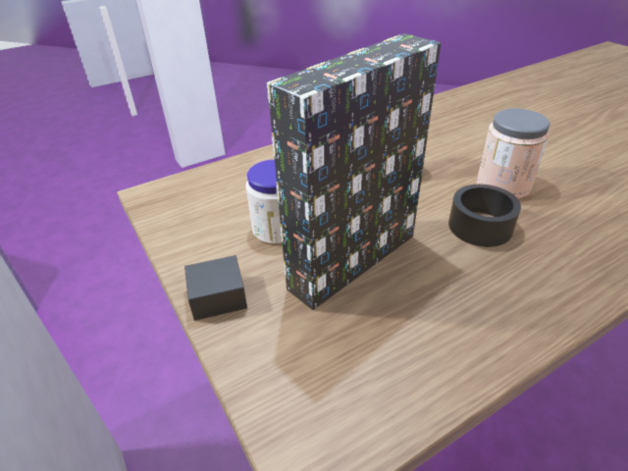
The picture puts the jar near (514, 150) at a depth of 0.71 m.
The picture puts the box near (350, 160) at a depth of 0.50 m.
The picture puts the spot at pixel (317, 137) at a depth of 0.45 m.
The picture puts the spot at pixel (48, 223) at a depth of 2.03 m.
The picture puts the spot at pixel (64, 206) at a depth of 2.12 m.
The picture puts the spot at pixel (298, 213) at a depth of 0.51 m.
